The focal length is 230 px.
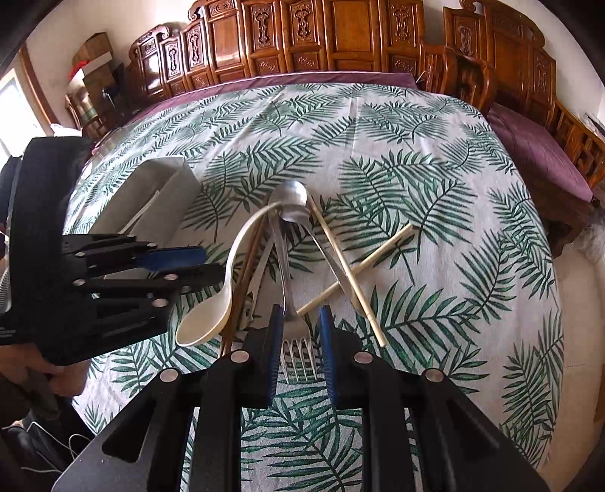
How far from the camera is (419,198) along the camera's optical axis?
0.780 feet

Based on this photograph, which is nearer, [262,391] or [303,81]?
[262,391]

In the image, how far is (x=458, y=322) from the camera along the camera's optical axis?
0.16 meters

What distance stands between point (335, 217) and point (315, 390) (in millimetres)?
166

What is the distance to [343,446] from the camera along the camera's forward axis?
12.9 centimetres

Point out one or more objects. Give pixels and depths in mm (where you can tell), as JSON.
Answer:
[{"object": "purple-cushioned bench", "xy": [529, 151]}, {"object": "grey tray", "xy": [158, 189]}, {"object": "white plastic spoon", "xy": [212, 314], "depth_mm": 168}, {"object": "metal fork", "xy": [295, 328], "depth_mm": 184}]

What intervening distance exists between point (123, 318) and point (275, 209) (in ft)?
0.62

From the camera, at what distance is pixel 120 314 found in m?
0.09

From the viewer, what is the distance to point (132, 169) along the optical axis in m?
0.40

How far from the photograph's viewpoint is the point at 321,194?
0.26 meters

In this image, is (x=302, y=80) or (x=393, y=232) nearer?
(x=393, y=232)

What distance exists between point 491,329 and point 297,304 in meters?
0.18

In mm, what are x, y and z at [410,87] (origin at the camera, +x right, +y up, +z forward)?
(433, 668, 672)

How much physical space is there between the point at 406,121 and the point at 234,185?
0.32 m

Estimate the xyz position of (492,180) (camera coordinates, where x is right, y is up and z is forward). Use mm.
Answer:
(278, 109, 240)

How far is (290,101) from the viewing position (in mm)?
426

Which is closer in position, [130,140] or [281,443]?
[281,443]

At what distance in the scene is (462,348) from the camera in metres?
0.15
